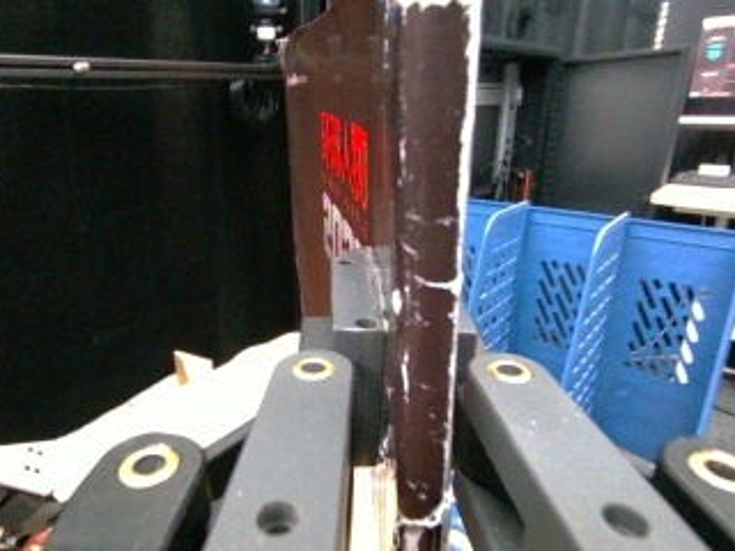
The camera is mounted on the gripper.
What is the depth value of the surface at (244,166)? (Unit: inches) 60.5
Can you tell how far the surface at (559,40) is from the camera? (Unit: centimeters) 197.9
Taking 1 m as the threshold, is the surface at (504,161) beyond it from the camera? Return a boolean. True
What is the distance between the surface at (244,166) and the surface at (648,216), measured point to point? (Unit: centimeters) 122.9
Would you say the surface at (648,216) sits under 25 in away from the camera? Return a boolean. False
